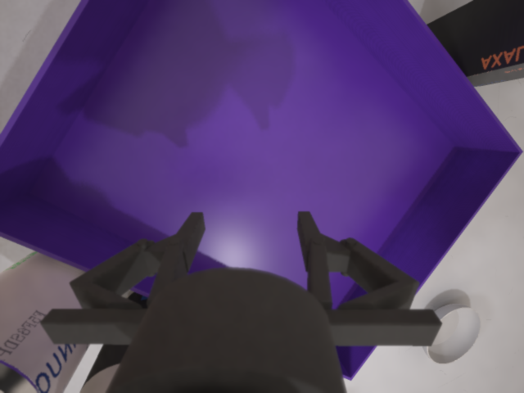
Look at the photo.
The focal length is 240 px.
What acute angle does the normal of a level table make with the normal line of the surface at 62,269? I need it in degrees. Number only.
90
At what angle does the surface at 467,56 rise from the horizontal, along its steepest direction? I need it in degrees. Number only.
90
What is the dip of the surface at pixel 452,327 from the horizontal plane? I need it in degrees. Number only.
1
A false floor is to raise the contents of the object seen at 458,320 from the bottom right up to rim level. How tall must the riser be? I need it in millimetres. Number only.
18
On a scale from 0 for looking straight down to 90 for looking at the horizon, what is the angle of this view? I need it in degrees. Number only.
19
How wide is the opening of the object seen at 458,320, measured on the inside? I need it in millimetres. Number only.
81
